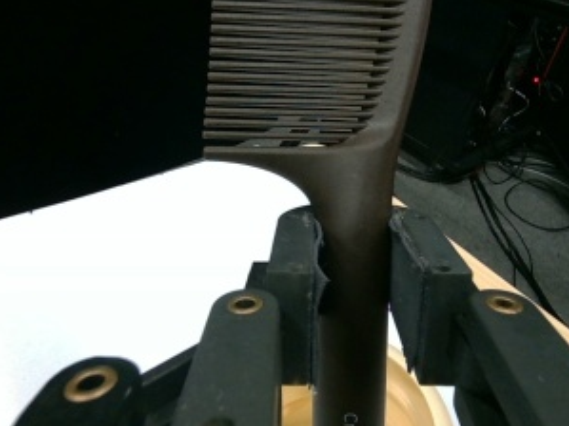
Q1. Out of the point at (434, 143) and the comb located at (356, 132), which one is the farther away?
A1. The point at (434, 143).

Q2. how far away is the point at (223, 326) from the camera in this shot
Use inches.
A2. Approximately 2.6 inches.

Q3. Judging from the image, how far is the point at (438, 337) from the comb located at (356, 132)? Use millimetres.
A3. Approximately 48 millimetres.

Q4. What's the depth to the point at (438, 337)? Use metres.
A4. Approximately 0.074 metres.

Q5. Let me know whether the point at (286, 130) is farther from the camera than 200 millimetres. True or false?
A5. False.

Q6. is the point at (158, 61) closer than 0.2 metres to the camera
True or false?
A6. False.

